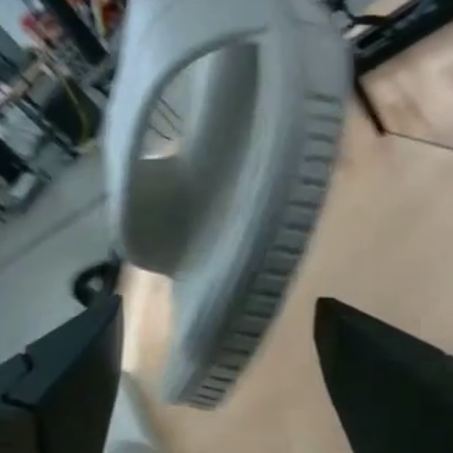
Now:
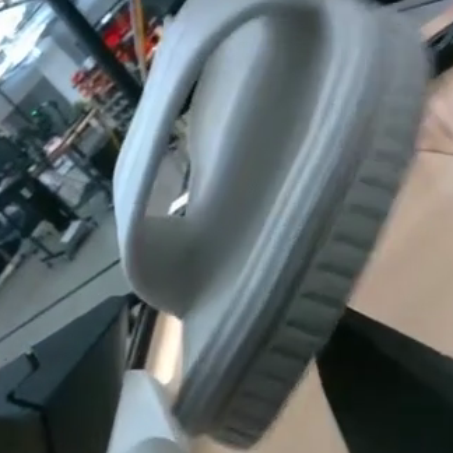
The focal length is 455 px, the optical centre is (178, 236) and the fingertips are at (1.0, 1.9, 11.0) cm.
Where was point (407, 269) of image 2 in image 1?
[375, 259]
